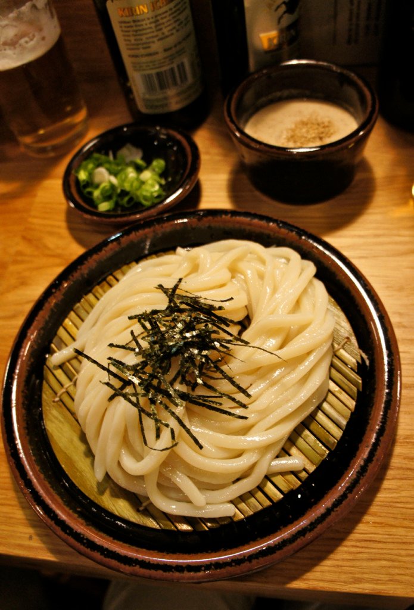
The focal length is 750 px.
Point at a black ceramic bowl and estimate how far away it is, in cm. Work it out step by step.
Position in the image: (304, 160)
Endpoints: (279, 199), (324, 62)
Span in pixels = √((324 − 279)² + (199 − 62)²) = 144 px
Real span ≈ 9.8 cm
Distance from the camera = focal length × real span ÷ span in pixels = 750 × 9.8 ÷ 144 = 51.0 cm
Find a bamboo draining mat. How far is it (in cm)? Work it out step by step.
Position in the image: (249, 503)
Endpoints: (47, 432), (344, 425)
Span in pixels = √((344 − 47)² + (432 − 425)²) = 297 px
Real span ≈ 16.4 cm
Distance from the camera = focal length × real span ÷ span in pixels = 750 × 16.4 ÷ 297 = 41.4 cm
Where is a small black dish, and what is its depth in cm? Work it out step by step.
Position in the image: (152, 149)
Endpoints: (64, 194), (198, 150)
Span in pixels = √((198 − 64)² + (194 − 150)²) = 141 px
Real span ≈ 10.4 cm
Distance from the camera = focal length × real span ÷ span in pixels = 750 × 10.4 ÷ 141 = 55.3 cm
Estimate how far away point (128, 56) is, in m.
0.543
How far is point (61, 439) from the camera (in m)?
0.422
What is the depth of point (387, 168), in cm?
54.4
